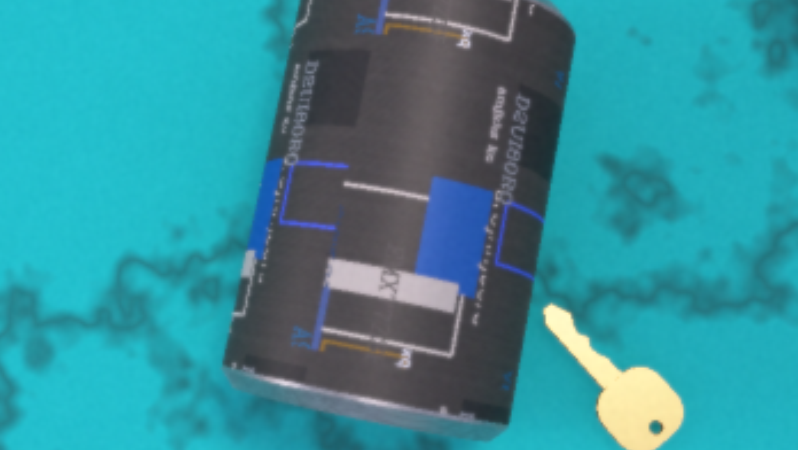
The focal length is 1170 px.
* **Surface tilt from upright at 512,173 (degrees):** 46 deg
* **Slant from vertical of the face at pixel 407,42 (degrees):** 83 deg
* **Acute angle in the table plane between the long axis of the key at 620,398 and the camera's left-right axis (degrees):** 49 deg
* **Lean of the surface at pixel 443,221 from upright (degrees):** 72 deg
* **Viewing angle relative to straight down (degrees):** 7 deg
